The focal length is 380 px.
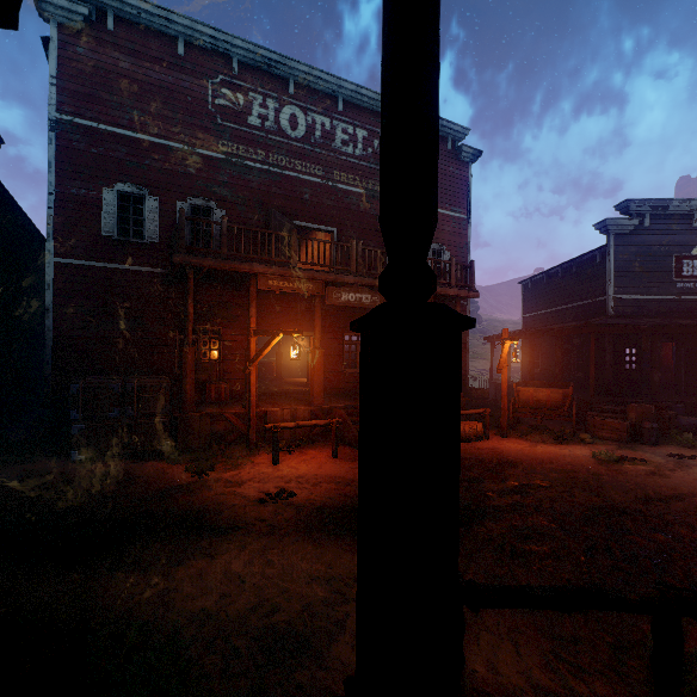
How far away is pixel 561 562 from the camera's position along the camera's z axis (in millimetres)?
4726

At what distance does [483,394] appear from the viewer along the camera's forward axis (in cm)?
1866

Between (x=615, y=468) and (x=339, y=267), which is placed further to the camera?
(x=339, y=267)

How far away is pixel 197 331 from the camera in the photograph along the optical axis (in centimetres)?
1239

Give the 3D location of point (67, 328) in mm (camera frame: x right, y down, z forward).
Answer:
(-7929, -552, 10514)

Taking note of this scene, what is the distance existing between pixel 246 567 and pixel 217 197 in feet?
38.0

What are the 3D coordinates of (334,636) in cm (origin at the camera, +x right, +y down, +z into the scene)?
(-13, 255, 334)

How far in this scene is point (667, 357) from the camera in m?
19.0

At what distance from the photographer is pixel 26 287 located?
13956mm

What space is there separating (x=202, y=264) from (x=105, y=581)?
699cm

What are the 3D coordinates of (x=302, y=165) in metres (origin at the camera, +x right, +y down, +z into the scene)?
(-1.71, -6.72, 14.08)

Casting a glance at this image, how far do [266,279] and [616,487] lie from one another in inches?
355

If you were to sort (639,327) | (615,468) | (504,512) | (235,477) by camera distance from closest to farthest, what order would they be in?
(504,512)
(235,477)
(615,468)
(639,327)

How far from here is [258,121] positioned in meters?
13.3

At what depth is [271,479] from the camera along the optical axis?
297 inches

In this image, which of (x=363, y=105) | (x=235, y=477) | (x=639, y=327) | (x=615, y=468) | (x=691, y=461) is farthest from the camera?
(x=363, y=105)

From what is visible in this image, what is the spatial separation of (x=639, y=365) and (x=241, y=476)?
53.1 feet

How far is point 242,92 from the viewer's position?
42.8ft

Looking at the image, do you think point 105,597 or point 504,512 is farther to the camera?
point 504,512

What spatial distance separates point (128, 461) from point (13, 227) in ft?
31.9

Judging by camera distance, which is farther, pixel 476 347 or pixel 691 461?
pixel 476 347

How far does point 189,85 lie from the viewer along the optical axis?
12.2 metres

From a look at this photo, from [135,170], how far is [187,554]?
1131cm
